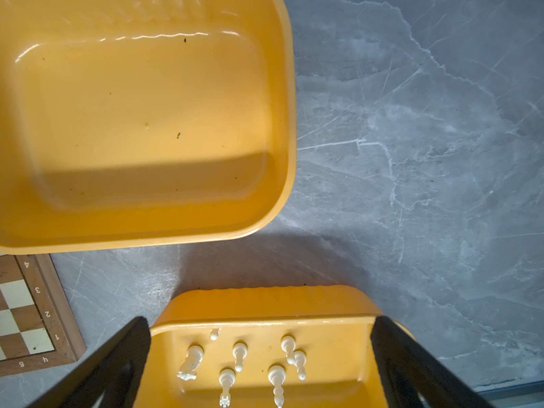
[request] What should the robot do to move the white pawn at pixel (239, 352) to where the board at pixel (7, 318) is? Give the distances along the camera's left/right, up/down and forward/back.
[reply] 22.7 cm to the left, 4.2 cm up, 1.8 cm back.
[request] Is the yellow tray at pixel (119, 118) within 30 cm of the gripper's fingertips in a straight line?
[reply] Yes.
